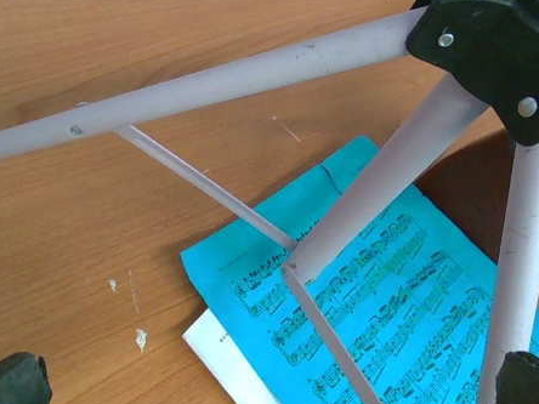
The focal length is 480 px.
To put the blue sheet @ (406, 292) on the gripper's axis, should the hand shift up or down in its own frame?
Down

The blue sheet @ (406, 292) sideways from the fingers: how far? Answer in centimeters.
Right 10.4 centimetres

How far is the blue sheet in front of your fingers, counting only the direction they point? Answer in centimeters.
22.9 centimetres

